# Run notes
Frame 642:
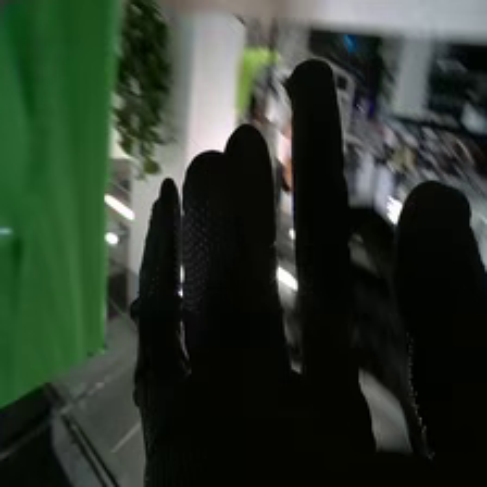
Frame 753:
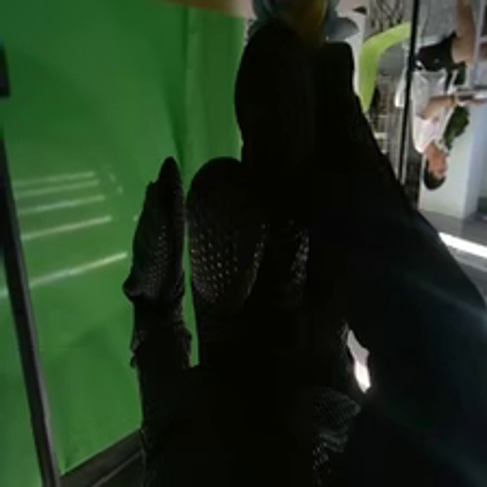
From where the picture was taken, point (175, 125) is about 120.3 centimetres away.
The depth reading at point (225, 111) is 131.2 centimetres.
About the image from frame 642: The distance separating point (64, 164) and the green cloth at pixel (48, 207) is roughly 12.5 centimetres.
